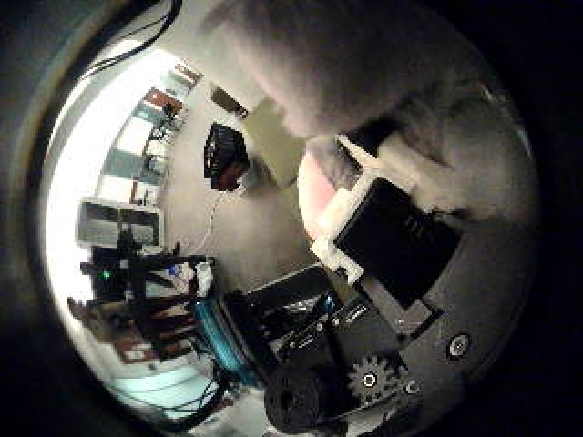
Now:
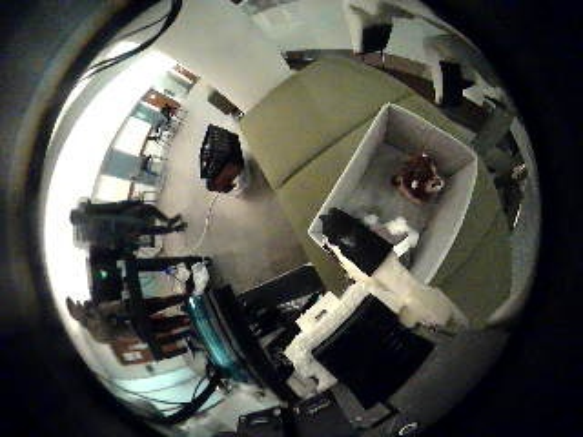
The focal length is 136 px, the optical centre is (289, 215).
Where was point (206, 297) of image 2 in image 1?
[215, 302]
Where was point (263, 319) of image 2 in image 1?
[271, 319]
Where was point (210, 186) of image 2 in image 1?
[214, 185]
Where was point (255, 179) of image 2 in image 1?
[261, 178]
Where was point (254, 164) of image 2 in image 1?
[259, 163]
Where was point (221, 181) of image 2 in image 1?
[225, 180]
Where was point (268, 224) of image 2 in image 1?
[273, 224]
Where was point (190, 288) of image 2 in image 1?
[194, 288]
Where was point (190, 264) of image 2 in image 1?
[193, 264]
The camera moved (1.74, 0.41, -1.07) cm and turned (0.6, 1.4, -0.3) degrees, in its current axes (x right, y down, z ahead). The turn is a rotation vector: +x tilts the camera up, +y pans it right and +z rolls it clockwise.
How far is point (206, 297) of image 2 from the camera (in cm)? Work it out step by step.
Match in image 1: (215, 302)
Lens distortion: too large to triangulate
Estimated depth ≈ 22.8 cm
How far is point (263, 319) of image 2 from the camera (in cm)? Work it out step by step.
Match in image 1: (271, 319)
Lens distortion: too large to triangulate
Estimated depth ≈ 50.9 cm
